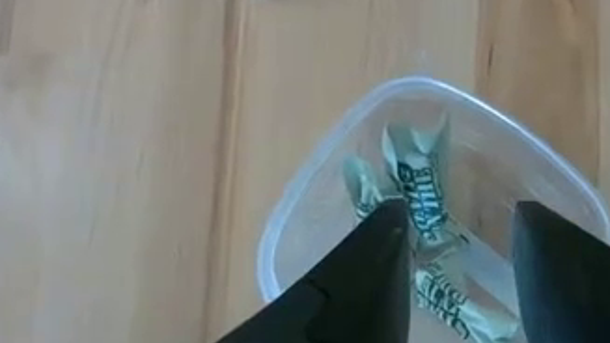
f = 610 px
What's nearer the camera in this picture, the spot at column 241, row 17 or the spot at column 519, row 58?
[a] the spot at column 519, row 58
[b] the spot at column 241, row 17
=> [a] the spot at column 519, row 58
Who's closer to the camera, the spot at column 181, row 237 or the spot at column 409, row 176?
[a] the spot at column 409, row 176
[b] the spot at column 181, row 237
=> [a] the spot at column 409, row 176
Does the spot at column 125, row 327 appear closer to the camera than the spot at column 444, row 164 in this picture?
[a] No
[b] Yes
=> [a] No
Camera-to-spot at column 8, row 338 range?
[a] 13.1 cm
[b] 27.3 cm
=> [b] 27.3 cm
